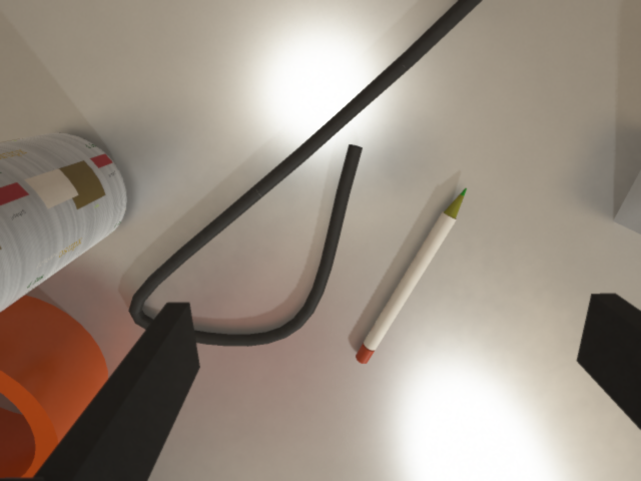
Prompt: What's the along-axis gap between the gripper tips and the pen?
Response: 95 mm

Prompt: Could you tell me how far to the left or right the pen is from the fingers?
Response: 27 mm to the right

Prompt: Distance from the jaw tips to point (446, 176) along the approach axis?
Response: 102 mm

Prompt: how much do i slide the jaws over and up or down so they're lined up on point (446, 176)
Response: 41 mm to the right, then 20 mm up

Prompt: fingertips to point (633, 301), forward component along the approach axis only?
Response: 104 mm

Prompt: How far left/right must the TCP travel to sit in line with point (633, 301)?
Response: 149 mm to the right

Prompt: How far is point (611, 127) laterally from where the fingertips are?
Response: 114 mm to the right

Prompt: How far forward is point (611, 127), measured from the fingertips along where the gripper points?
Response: 102 mm

